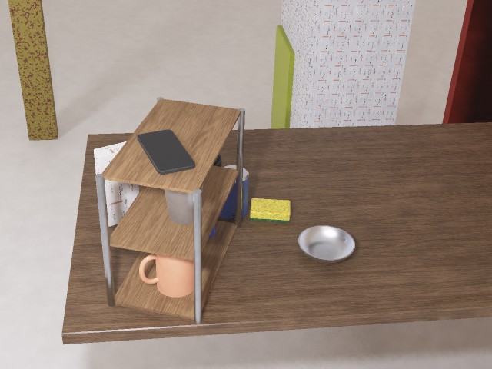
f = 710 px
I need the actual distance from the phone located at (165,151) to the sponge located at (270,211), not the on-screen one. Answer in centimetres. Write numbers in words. forty-two centimetres
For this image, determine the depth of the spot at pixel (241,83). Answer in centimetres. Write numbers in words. three hundred eighty-four centimetres
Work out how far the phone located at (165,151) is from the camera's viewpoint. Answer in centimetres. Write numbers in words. one hundred thirty centimetres
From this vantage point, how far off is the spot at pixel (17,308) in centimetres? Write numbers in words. two hundred thirty-one centimetres
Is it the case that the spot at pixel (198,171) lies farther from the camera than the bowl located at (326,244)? no
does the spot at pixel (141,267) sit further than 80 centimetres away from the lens yes
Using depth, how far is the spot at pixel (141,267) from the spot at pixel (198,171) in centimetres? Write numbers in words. twenty-five centimetres
